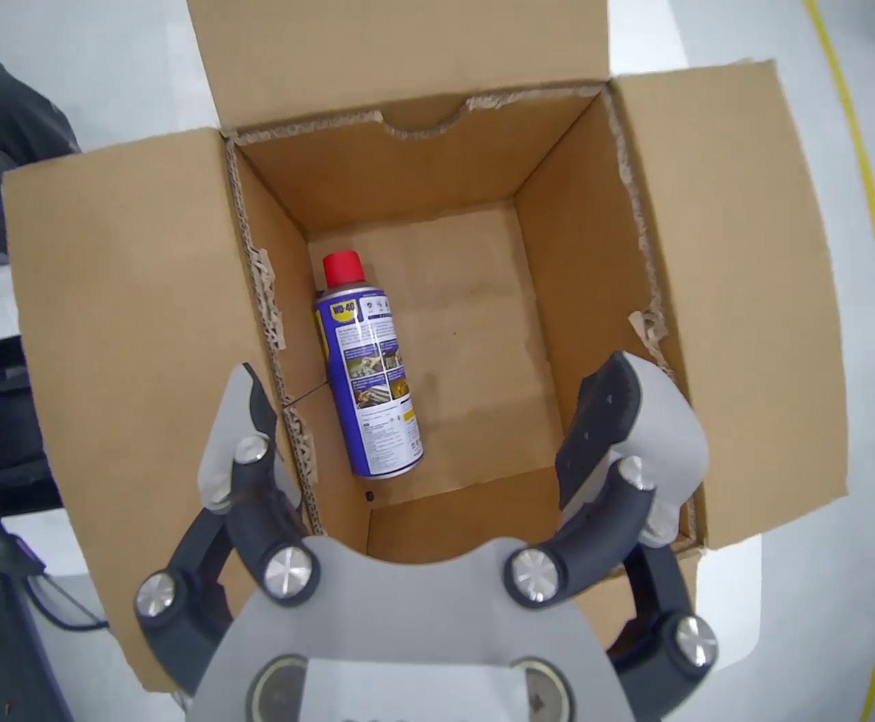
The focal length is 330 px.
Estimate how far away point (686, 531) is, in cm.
20.2
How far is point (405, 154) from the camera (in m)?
0.219
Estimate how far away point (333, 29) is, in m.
0.156
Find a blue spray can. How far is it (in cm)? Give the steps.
Location: (369, 382)
Endpoints: (337, 252), (391, 478)
Size in pixels = √((391 − 337)² + (478 − 252)²) = 232 px
True size ≈ 19.3 cm
Depth = focal length × true size ÷ size in pixels = 330 × 19.3 ÷ 232 = 27.5 cm
